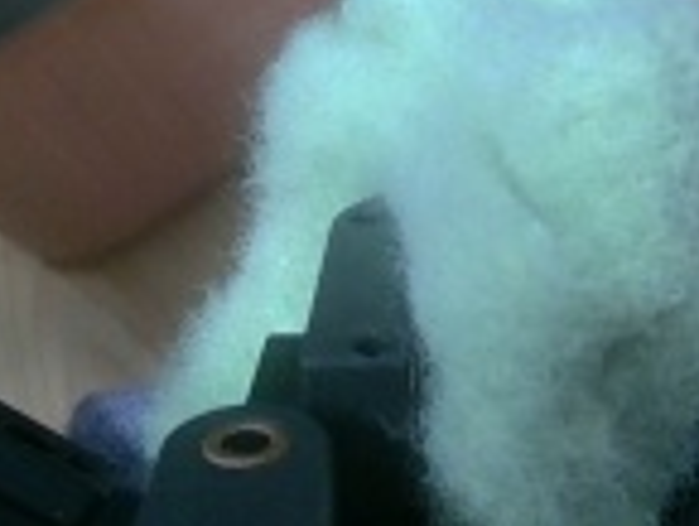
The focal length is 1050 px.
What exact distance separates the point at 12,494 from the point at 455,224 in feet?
0.15

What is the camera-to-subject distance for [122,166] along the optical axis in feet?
0.84

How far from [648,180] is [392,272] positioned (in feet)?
0.08

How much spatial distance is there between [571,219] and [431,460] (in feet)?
0.07

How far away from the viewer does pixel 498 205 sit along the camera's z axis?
0.07 m

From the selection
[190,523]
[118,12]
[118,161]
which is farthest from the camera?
[118,161]

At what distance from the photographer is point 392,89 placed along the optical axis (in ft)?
0.27

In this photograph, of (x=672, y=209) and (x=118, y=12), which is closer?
(x=672, y=209)

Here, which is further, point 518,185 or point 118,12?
point 118,12

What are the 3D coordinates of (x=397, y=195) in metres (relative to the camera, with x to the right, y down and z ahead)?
(0.004, -0.005, 0.083)

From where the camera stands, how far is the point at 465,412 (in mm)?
74

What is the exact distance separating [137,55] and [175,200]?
4.8cm

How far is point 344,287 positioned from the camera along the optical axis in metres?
0.08

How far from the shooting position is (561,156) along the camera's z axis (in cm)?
6.9

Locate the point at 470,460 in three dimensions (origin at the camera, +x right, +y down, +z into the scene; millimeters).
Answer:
(9, 14, 75)

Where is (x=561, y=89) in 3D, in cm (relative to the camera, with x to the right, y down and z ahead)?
(1.4, -1.2, 6.9)

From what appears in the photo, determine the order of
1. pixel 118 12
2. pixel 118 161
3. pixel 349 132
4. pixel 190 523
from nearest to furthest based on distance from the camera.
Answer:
1. pixel 190 523
2. pixel 349 132
3. pixel 118 12
4. pixel 118 161

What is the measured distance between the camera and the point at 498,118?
7.2cm

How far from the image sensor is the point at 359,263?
0.09 m

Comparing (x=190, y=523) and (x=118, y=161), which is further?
(x=118, y=161)

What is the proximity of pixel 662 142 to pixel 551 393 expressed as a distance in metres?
0.02

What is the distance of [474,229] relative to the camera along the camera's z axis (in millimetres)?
74

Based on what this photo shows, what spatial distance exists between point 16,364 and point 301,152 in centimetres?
19.6
